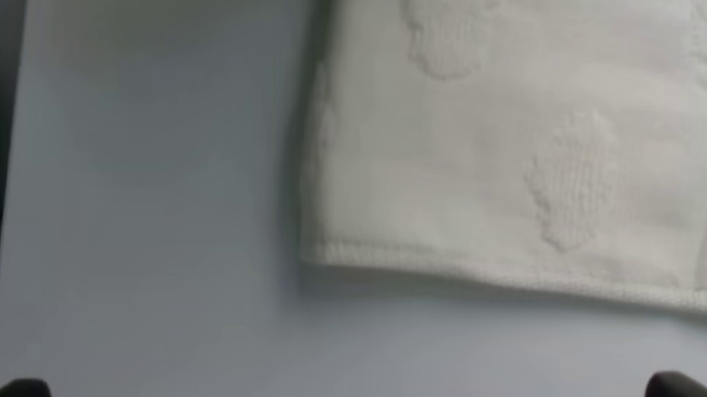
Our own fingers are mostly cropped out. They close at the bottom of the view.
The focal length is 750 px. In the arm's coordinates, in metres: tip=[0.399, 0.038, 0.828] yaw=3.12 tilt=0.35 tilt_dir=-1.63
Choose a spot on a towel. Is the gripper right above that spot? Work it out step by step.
Towel: at (513, 112)
Going straight down, the gripper lands at: (318, 292)
Gap right in the image ≈ 0.055 m
Gap up in the image ≈ 0.052 m
Image right, in the arm's axes = (cos(yaw), sin(yaw)) = (cos(3.12), sin(3.12)) = (-1.000, 0.022)
Image up, in the arm's axes = (-sin(yaw), cos(yaw)) = (-0.022, -1.000)
Move = gap right · image right + gap up · image up = 0.055 · (-1.000, 0.022) + 0.052 · (-0.022, -1.000) = (-0.056, -0.051) m
Target = tip + move = (0.399, 0.038) + (-0.056, -0.051) = (0.343, -0.013) m
Distance to move = √((-0.056)² + (-0.051)²) = 0.076 m
Lined up (within 0.02 m)? 0.076 ≥ 0.02, so no
